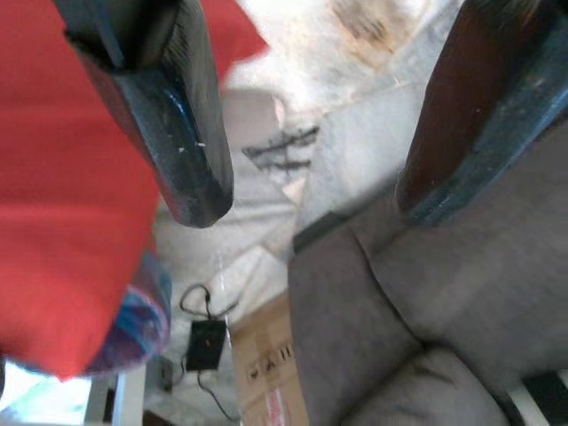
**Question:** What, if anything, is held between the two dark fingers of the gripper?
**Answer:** Nothing is held between the gripper's fingers.

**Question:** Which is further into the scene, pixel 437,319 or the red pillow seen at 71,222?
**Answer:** Pixel 437,319

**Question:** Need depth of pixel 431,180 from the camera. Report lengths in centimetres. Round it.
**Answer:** Roughly 8 cm

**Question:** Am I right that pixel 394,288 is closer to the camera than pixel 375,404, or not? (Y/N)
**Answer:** N

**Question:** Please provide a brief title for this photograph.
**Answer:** Robot gripper in a cluttered room

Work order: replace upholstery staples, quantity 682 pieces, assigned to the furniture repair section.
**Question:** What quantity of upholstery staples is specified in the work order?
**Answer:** The work order specifies 682 pieces.

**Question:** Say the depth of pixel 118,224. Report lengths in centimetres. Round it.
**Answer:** Roughly 34 cm

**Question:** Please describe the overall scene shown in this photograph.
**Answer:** Two dark gripper fingers extend into the view from the top, above a pale stone-like floor. A large red fabric item occupies the left side, and grey upholstered furniture occupies the lower right. A cardboard box and a black device with cables are visible toward the bottom.

